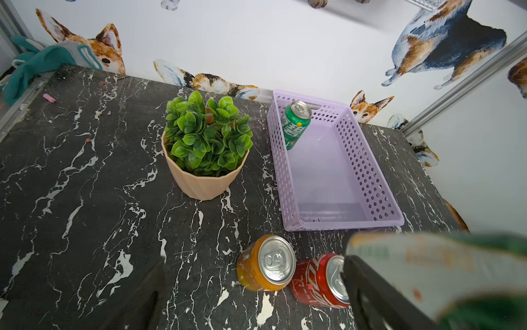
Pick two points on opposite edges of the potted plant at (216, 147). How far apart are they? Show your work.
Actual size ≈ 13.1 cm
Edges: (162, 139), (248, 152)
Size in the image = √((248 − 162)² + (152 − 139)²) = 87 px
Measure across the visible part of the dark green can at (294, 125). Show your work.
Actual size ≈ 6.0 cm
Edges: (281, 116), (303, 131)
Size in the image = √((303 − 281)² + (131 − 116)²) = 27 px
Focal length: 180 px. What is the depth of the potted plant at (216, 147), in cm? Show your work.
Distance = focal length × actual size / size in the image = 180 × 13.1 / 87 = 27.1 cm
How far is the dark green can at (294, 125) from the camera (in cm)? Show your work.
Distance = focal length × actual size / size in the image = 180 × 6.0 / 27 = 40.0 cm
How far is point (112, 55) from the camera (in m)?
0.455
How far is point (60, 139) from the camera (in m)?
0.350
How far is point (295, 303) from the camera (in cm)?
32.5
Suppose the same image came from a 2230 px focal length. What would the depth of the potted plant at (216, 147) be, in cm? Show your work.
Distance = focal length × actual size / size in the image = 2230 × 13.1 / 87 = 335.8 cm
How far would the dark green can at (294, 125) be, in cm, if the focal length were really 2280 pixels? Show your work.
Distance = focal length × actual size / size in the image = 2280 × 6.0 / 27 = 506.7 cm
